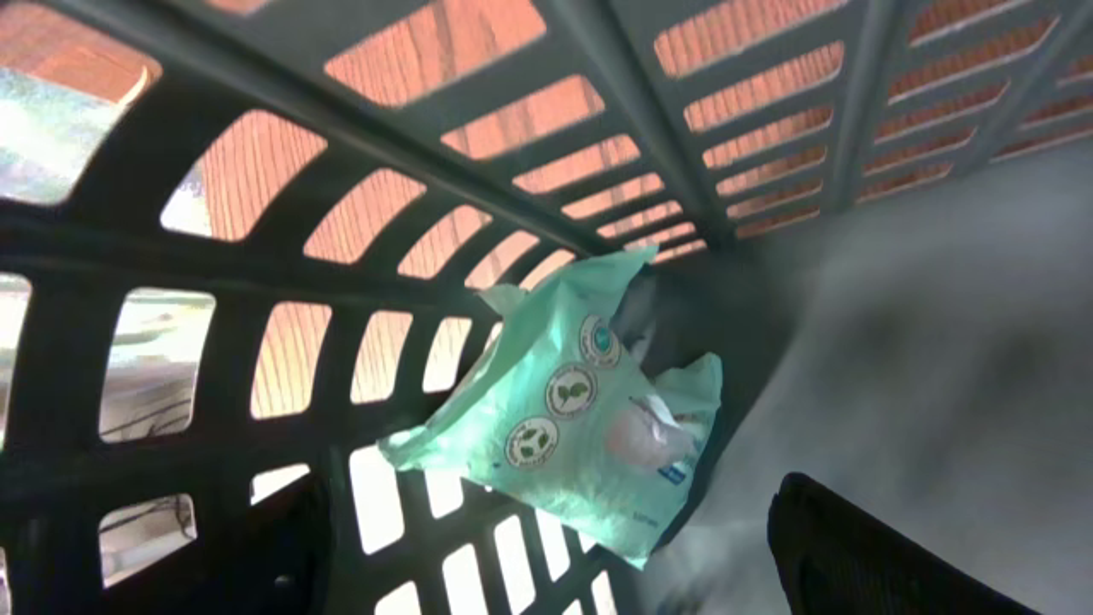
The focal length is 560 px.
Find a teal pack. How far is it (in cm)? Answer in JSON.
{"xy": [555, 427], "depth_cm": 13.0}
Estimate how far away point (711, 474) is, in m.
0.203
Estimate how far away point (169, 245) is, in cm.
7.1
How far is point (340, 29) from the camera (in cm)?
5.8
